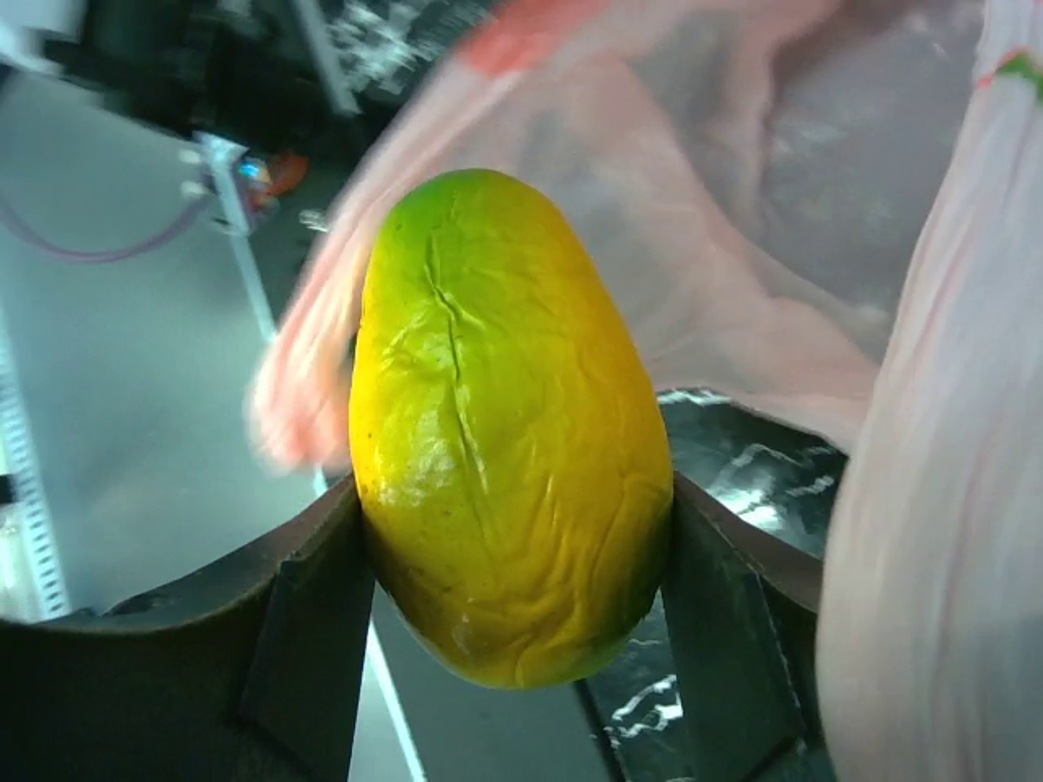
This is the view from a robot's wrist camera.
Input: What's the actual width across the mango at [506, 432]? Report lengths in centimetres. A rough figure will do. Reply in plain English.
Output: The estimated width of the mango at [506, 432] is 6 cm.
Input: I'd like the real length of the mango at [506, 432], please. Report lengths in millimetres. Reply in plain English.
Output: The object referred to as the mango at [506, 432] is roughly 99 mm long.
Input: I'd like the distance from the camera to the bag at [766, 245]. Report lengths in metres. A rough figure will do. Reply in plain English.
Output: In camera coordinates, the bag at [766, 245] has a depth of 0.29 m.
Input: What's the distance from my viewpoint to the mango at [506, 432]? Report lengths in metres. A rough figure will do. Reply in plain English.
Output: The mango at [506, 432] sits 0.11 m from the camera.
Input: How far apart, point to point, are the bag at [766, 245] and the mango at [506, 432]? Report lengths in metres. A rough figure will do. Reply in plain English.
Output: The bag at [766, 245] and the mango at [506, 432] sit about 0.23 m from each other.
